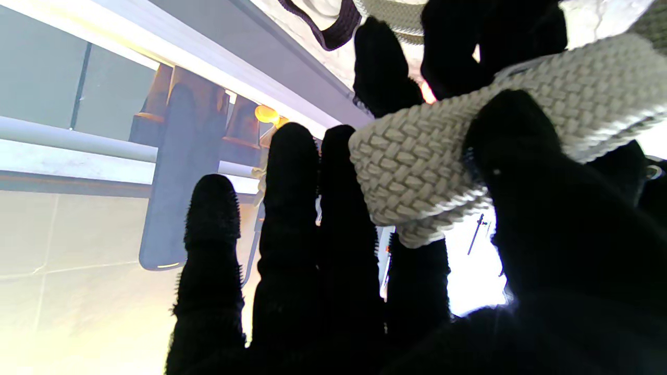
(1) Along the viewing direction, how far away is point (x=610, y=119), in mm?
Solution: 87 millimeters, roughly.
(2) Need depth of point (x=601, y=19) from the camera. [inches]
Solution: Looks like 9.1 inches.
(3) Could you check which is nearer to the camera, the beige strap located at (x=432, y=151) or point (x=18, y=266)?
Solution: Should be the beige strap located at (x=432, y=151).
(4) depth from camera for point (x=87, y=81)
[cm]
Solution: Point (x=87, y=81) sits about 27.4 centimeters away.
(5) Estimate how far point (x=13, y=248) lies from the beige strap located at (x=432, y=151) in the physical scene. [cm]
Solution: Straight line: 36.1 centimeters.
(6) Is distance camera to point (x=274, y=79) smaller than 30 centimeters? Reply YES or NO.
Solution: NO
